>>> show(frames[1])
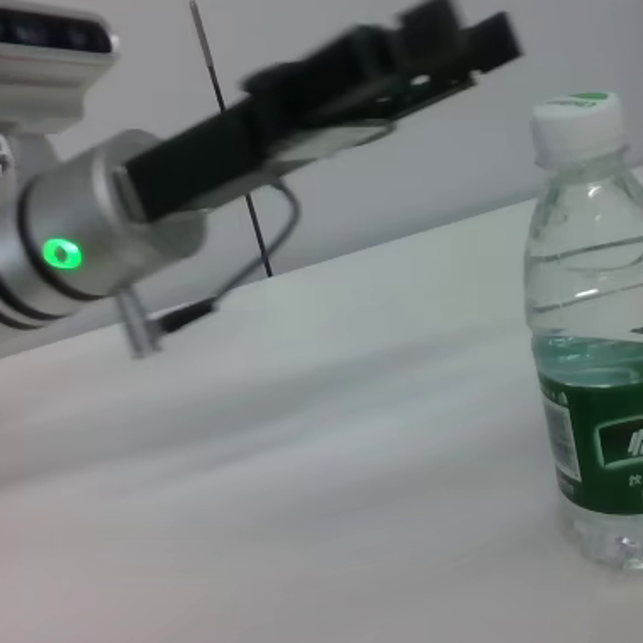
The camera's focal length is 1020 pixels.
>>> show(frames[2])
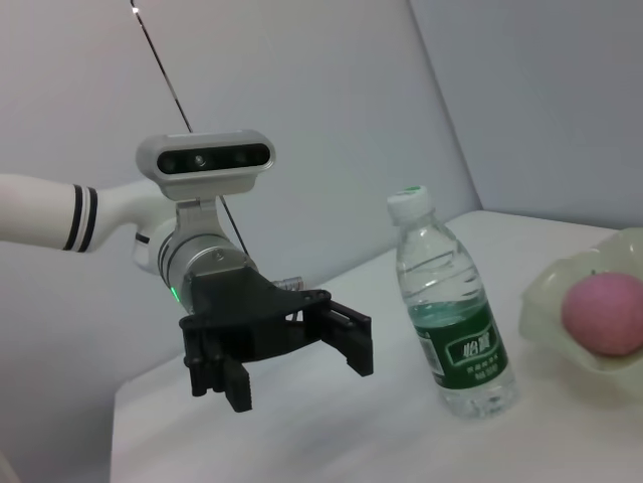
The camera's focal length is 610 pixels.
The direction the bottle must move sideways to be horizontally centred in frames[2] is left.
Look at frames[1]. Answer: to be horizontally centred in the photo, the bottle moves left.
